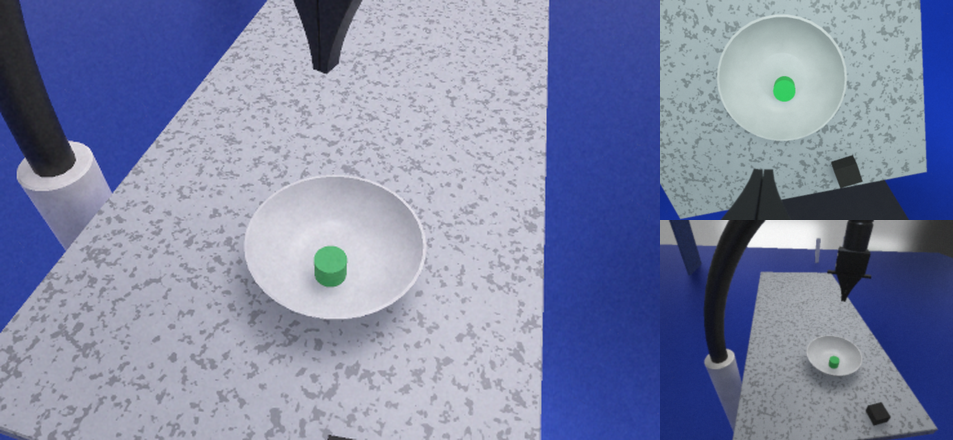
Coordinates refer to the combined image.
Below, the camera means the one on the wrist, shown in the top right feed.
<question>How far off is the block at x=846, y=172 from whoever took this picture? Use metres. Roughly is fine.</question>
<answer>Maybe 0.40 metres.</answer>
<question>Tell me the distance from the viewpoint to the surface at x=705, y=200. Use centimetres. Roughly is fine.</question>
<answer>Roughly 44 centimetres from the viewpoint.</answer>
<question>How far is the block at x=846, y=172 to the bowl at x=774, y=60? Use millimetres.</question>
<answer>Close to 231 millimetres.</answer>
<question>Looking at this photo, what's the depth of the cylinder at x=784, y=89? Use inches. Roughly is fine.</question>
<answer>The cylinder at x=784, y=89 sits about 13 inches away.</answer>
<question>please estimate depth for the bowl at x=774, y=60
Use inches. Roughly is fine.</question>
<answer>The depth is 13 inches.</answer>
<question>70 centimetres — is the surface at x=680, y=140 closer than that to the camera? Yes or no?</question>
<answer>yes</answer>
